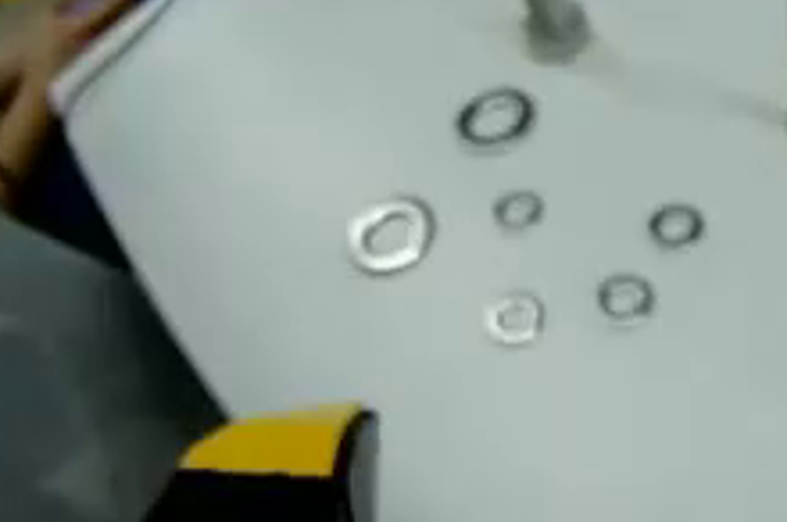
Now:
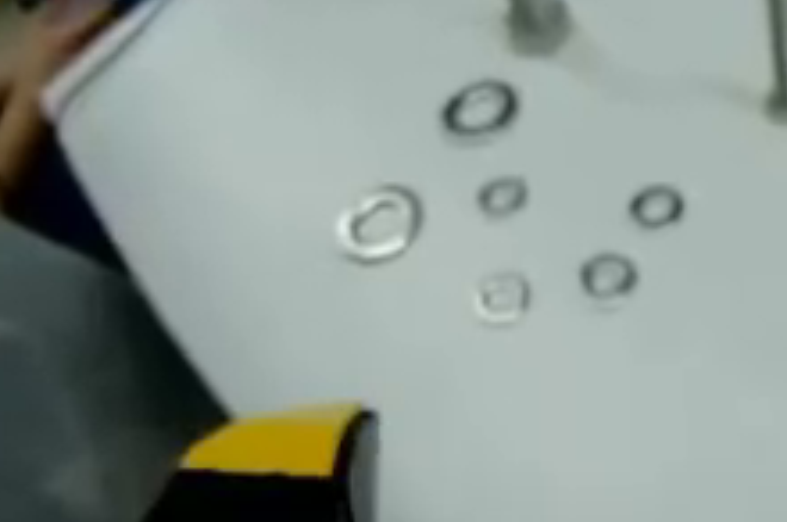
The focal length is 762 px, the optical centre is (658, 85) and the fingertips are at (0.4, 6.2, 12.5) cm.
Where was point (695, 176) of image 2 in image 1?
[716, 195]
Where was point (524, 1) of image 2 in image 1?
[542, 8]
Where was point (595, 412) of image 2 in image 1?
[609, 436]
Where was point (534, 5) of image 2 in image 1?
[552, 12]
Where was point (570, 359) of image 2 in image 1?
[584, 377]
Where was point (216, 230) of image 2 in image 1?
[225, 233]
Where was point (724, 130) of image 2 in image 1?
[746, 146]
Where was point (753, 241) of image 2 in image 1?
[772, 260]
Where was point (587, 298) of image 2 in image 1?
[604, 319]
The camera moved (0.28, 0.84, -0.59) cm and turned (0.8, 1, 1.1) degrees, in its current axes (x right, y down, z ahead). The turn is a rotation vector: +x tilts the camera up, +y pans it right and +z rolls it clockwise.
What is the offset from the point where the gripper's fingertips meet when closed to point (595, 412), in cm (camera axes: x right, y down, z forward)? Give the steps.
Same point in image 1: (609, 436)
Lens distortion: too large to triangulate
Depth by eye ≈ 20.8 cm
Right of the camera ≈ -1.8 cm
Down from the camera ≈ 9.6 cm
From the fingertips = (right, down, depth) - fingertips = (-1.8, 9.6, 20.8) - (0.4, 6.2, 12.5) = (-2.2, 3.4, 8.3) cm
Between the fingers? no
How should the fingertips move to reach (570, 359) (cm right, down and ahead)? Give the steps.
Same point in image 1: (584, 377)
Lens distortion: too large to triangulate
Depth by eye ≈ 22.3 cm
Right of the camera ≈ -2.7 cm
Down from the camera ≈ 8.5 cm
From the fingertips = (right, down, depth) - fingertips = (-2.7, 8.5, 22.3) - (0.4, 6.2, 12.5) = (-3.1, 2.3, 9.8) cm
Between the fingers? no
